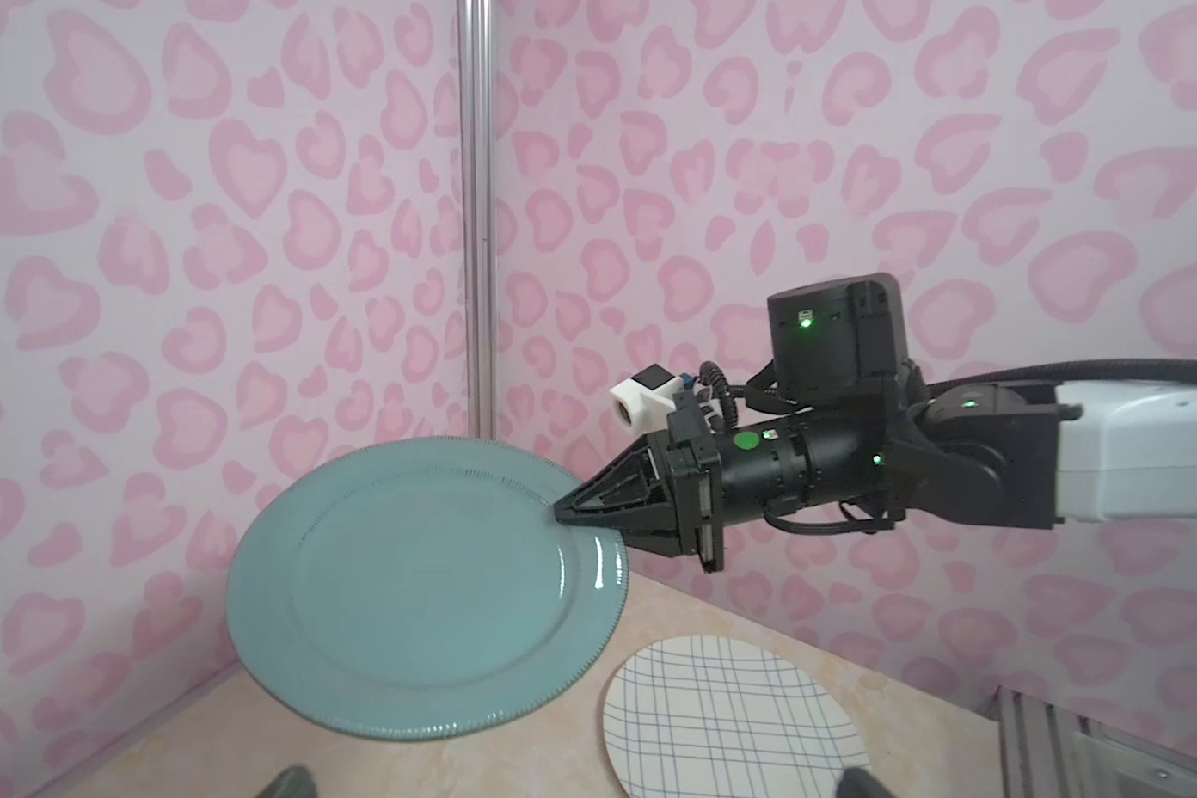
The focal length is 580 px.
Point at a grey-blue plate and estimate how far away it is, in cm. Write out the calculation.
Location: (421, 609)
Edge pixels: (228, 620), (625, 556)
Span in the image = sqrt((625 - 228)^2 + (620 - 556)^2) = 402 px
Actual span ≈ 21.0 cm
Distance = focal length * actual span / span in the image = 580 * 21.0 / 402 = 30.3 cm
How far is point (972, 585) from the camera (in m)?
0.639
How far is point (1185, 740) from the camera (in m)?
0.583
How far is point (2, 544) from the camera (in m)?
0.448
